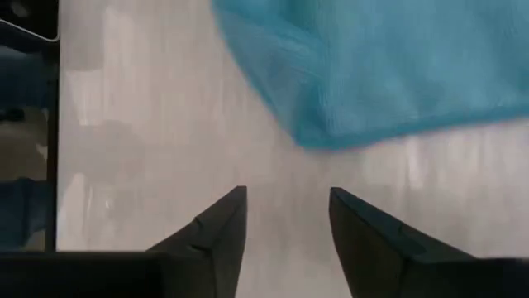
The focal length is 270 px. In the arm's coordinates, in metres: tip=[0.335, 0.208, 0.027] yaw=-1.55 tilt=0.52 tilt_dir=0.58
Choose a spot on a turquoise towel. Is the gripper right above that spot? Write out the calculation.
Turquoise towel: pixel (369, 70)
Spot straight below the gripper: (303, 191)
Error right in the picture ≈ 0.034 m
Error up in the picture ≈ 0.061 m
Picture right, in the arm's axes = (cos(yaw), sin(yaw)) = (cos(-1.55), sin(-1.55)) = (0.021, -1.000)
Picture up, in the arm's axes = (-sin(yaw), cos(yaw)) = (1.000, 0.021)
Move = error right × picture right + error up × picture up = 0.034 × (0.021, -1.000) + 0.061 × (1.000, 0.021) = (0.062, -0.033) m
Goal = tip + move = (0.335, 0.208) + (0.062, -0.033) = (0.397, 0.175) m
Length of the move = √(0.062² + (-0.033)²) = 0.070 m
Lined up (within 0.02 m)? 0.070 ≥ 0.02, so no
